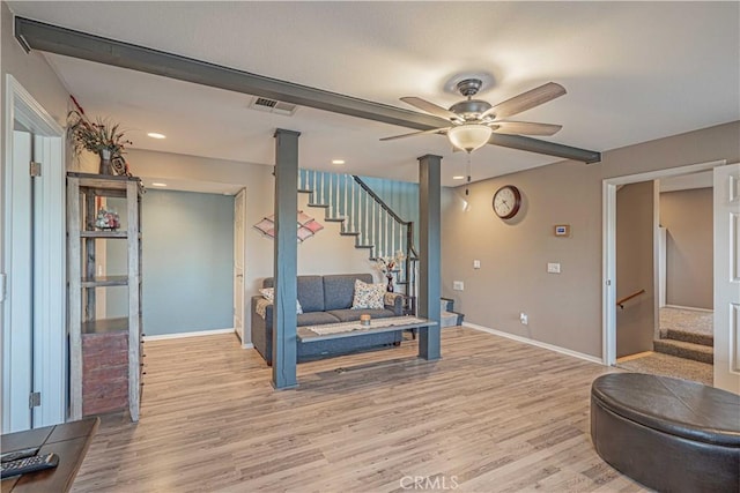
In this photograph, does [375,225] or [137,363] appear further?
[375,225]

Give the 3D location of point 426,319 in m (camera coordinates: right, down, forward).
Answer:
(0.69, 0.90, 4.42)

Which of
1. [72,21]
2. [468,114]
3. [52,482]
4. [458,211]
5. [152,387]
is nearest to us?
[52,482]

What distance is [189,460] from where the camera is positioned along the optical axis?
233 cm

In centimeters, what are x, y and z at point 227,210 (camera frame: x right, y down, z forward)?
(-227, -57, 572)

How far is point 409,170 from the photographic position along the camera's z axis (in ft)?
17.7

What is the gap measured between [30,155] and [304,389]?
9.16ft

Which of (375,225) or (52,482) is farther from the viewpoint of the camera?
(375,225)

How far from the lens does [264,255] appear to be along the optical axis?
16.7ft

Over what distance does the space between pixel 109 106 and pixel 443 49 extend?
274 centimetres

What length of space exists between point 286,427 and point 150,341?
3.44 meters

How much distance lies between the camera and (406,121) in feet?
10.1

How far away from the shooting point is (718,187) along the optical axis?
3.32 m

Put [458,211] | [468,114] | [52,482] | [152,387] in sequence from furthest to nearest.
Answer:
[458,211] > [152,387] > [468,114] > [52,482]

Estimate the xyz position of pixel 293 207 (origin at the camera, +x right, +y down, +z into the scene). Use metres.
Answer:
(-0.76, -0.39, 3.57)

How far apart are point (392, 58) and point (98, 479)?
3.09 metres

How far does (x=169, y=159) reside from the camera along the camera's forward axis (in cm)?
450

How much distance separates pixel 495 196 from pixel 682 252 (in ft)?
13.8

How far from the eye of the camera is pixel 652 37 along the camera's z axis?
2021 mm

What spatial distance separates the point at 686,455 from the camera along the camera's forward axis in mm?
1956

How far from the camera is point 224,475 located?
2.17m

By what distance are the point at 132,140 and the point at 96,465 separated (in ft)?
10.4
